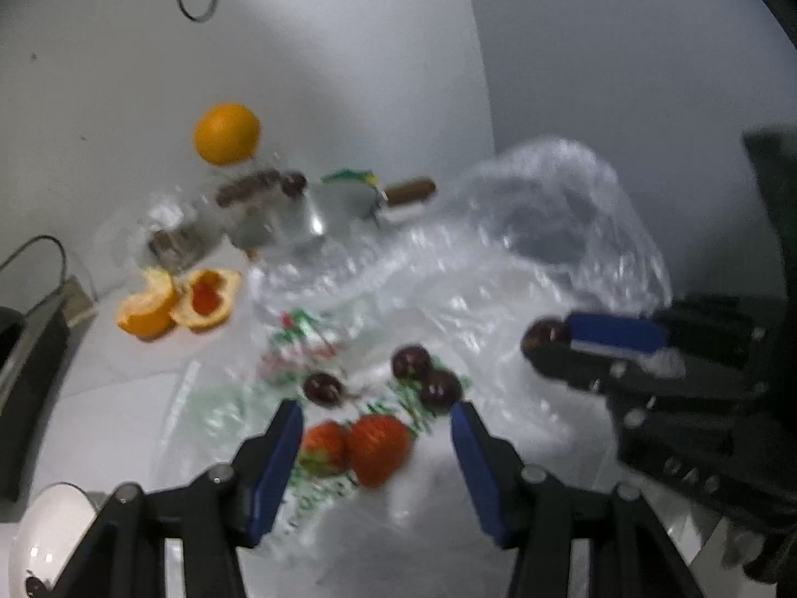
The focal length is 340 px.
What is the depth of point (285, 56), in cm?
42.5
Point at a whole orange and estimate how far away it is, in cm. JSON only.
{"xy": [229, 130], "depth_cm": 34.9}
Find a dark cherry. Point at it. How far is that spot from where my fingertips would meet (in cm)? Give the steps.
Where the fingertips would meet: pixel (374, 413), depth ≈ 13.1 cm
Dark cherry: pixel (411, 361), depth ≈ 21.5 cm
Forward = object depth - fingertip depth = 21.5 - 13.1 = 8.4 cm
Right of the fingertips ≈ 2.4 cm
Down from the fingertips ≈ -1.2 cm
Straight-line distance = √(forward² + right² + down²) = √(8.4² + 2.4² + (-1.2)²) = 8.8 cm
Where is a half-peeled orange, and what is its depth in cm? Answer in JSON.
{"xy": [144, 314], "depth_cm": 30.3}
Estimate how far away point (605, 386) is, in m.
0.103
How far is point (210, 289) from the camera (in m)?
0.333
